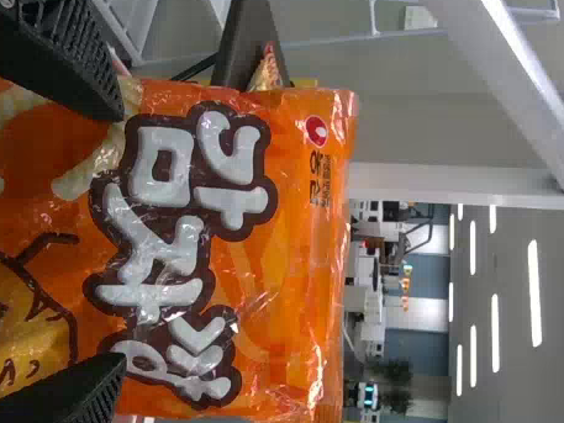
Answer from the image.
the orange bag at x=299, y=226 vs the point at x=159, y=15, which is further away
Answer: the point at x=159, y=15
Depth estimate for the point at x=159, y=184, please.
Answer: about 0.184 metres
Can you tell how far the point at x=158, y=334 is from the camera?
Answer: about 0.188 metres
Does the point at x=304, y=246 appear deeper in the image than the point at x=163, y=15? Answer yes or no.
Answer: no
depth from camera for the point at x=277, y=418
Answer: about 0.216 metres
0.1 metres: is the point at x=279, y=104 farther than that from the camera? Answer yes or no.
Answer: yes
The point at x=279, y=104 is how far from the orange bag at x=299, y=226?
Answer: about 0.055 metres
